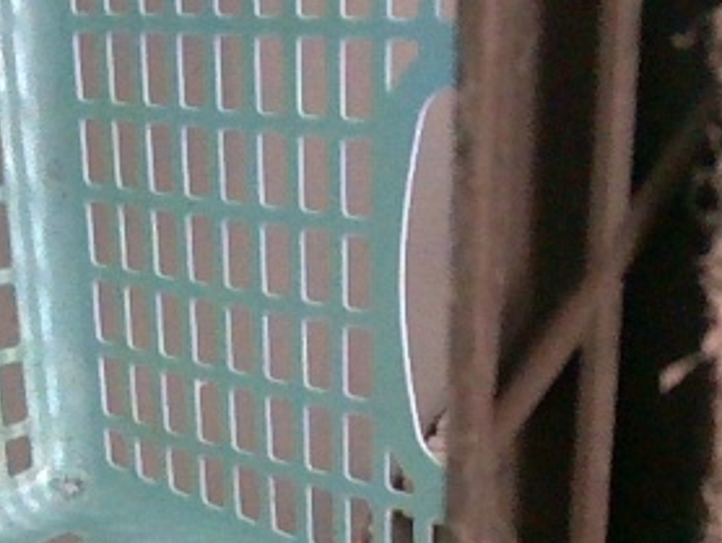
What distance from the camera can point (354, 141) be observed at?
305mm

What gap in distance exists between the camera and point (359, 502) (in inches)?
13.45

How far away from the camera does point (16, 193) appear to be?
1.218ft

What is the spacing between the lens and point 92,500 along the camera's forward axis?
1.294ft

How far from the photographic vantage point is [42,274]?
38.3 cm

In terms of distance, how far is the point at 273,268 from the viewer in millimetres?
335

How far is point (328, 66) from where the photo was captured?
0.304 metres

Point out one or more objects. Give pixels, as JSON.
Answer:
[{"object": "handle", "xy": [601, 333]}]

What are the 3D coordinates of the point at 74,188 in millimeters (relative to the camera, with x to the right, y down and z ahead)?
(-99, -29, 375)

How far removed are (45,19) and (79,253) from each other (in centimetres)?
8.0

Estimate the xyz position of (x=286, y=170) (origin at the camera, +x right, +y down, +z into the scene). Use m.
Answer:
(-0.022, -0.031, 0.323)

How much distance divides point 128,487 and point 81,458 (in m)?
0.022

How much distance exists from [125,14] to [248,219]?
0.253ft

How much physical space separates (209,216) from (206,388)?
0.062 meters

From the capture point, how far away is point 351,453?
13.06 inches
